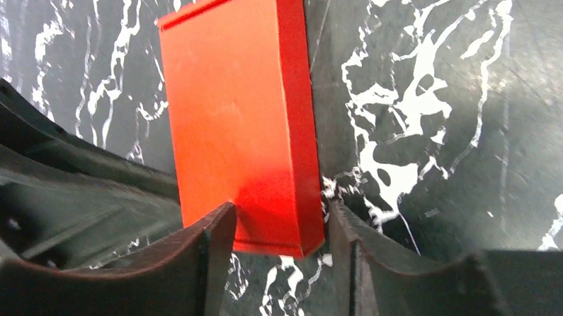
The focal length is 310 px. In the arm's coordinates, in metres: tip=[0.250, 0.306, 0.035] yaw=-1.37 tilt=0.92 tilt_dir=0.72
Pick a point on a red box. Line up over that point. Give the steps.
Red box: at (234, 40)
Going straight down, the gripper lands at: (280, 209)
Gap right in the image ≈ -0.018 m
Gap up in the image ≈ 0.079 m
Image right, in the arm's axes = (cos(yaw), sin(yaw)) = (cos(-1.37), sin(-1.37)) = (0.199, -0.980)
Image up, in the arm's axes = (-sin(yaw), cos(yaw)) = (0.980, 0.199)
Move = gap right × image right + gap up × image up = -0.018 × (0.199, -0.980) + 0.079 × (0.980, 0.199) = (0.074, 0.033) m
Goal = tip + move = (0.250, 0.306) + (0.074, 0.033) = (0.324, 0.339) m
Distance to move = √(0.074² + 0.033²) = 0.081 m
Lined up already (within 0.02 m)? 0.081 ≥ 0.02, so no
